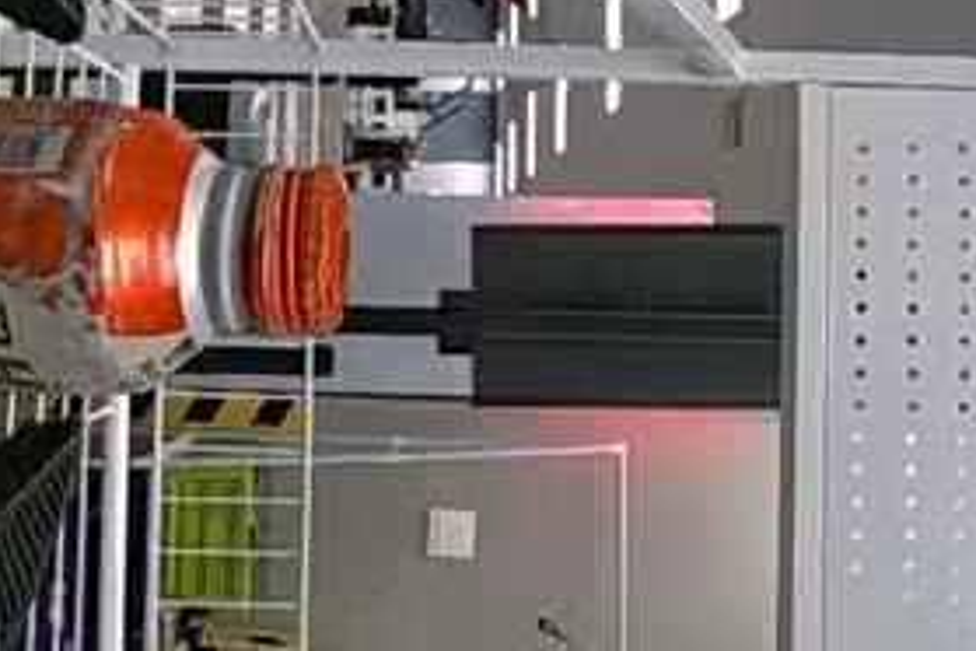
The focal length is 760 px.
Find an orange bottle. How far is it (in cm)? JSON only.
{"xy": [5, 243], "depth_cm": 13.8}
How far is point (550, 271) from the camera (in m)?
1.36
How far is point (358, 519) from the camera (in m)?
2.04
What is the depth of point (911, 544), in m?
0.37
